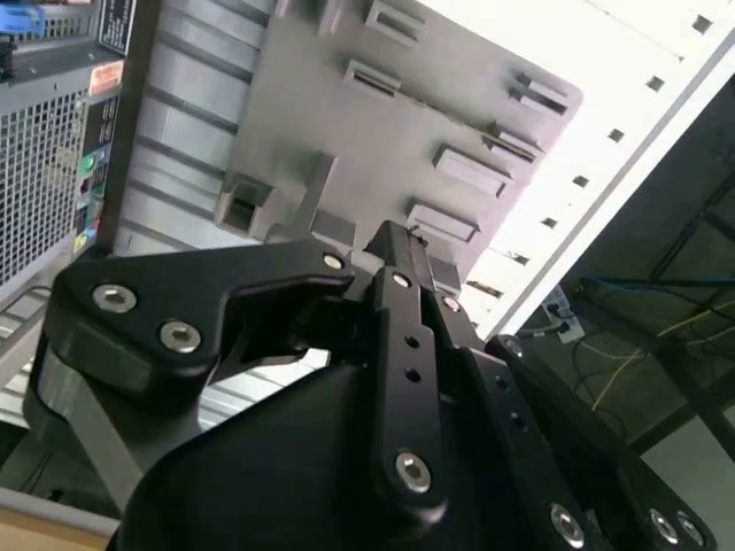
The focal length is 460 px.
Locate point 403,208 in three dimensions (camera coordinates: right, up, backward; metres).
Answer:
(0.030, 0.051, -0.362)

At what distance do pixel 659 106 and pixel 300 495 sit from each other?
37.2 centimetres

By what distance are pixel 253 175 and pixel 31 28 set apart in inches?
6.75

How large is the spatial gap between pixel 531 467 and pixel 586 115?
32.2cm

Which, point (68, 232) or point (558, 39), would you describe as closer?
point (558, 39)

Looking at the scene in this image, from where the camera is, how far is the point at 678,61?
12.04 inches

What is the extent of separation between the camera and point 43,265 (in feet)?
1.004

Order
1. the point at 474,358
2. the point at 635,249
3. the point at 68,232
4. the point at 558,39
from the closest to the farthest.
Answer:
the point at 474,358, the point at 558,39, the point at 68,232, the point at 635,249

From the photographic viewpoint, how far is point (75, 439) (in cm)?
7.5

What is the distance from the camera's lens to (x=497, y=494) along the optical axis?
0.233 ft

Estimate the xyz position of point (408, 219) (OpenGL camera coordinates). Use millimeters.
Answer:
(33, 42, -356)

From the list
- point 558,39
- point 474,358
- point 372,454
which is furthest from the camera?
point 558,39

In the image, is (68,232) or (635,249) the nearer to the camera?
(68,232)

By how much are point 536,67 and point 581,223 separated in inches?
5.29

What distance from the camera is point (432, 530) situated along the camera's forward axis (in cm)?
6.2

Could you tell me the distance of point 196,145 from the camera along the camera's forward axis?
1.147ft

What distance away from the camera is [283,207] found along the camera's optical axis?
1.205 ft

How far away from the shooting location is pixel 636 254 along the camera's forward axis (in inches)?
48.96

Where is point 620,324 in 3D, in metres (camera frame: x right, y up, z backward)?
(0.769, -0.155, -1.361)

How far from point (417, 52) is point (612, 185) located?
0.185m

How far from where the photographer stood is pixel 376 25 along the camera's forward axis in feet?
0.901

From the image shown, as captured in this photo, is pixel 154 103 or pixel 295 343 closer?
pixel 295 343

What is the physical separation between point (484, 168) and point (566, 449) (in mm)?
264
